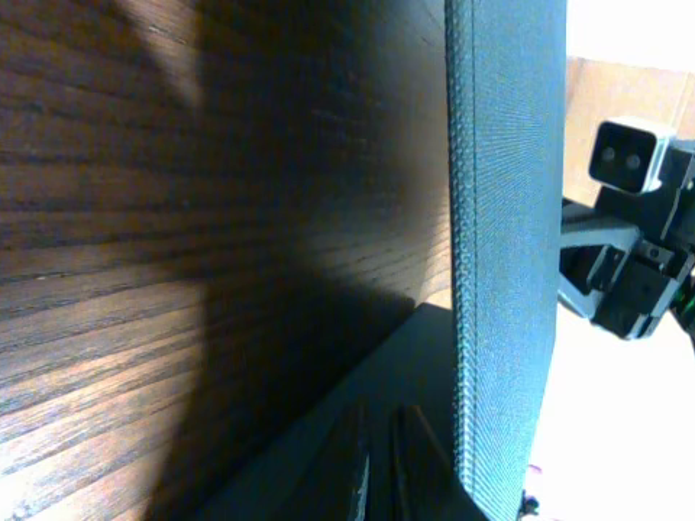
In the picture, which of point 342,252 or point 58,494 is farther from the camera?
point 342,252

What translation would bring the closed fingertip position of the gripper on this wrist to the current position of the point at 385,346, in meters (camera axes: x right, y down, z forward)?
(0.014, 0.012, 0.153)

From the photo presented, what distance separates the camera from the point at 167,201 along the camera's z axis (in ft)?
0.320

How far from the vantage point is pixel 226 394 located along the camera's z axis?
13.6 cm

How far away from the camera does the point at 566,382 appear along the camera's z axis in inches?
37.14

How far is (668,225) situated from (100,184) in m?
0.322

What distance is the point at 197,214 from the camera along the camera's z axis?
0.106m

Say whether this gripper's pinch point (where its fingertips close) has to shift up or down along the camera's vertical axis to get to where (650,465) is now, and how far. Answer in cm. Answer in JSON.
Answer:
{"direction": "down", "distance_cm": 37.4}

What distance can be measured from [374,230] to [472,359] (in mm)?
116

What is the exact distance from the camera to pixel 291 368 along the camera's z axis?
0.545ft

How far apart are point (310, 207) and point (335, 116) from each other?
0.095 ft

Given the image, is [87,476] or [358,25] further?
[358,25]

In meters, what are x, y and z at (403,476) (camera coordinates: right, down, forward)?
(0.008, 0.030, 0.065)

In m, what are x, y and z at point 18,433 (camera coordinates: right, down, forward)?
(-0.056, 0.030, 0.084)

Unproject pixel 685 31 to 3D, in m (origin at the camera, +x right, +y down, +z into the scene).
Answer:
(0.477, -0.325, 0.622)

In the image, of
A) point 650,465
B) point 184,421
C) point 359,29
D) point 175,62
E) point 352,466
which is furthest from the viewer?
point 650,465

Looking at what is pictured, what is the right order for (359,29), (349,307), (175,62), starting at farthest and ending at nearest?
(349,307) > (359,29) > (175,62)

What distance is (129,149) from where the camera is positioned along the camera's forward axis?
0.087 metres

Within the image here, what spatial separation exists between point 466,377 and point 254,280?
6.9 cm

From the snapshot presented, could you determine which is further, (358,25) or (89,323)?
(358,25)

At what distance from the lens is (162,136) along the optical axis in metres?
0.092

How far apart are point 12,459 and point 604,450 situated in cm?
108.1

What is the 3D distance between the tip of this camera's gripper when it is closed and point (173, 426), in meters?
0.056

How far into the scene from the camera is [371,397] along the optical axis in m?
0.199

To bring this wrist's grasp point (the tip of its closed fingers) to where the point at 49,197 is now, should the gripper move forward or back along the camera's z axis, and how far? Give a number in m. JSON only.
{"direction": "back", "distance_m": 0.018}

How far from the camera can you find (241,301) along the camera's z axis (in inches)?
5.11

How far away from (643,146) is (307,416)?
25.0cm
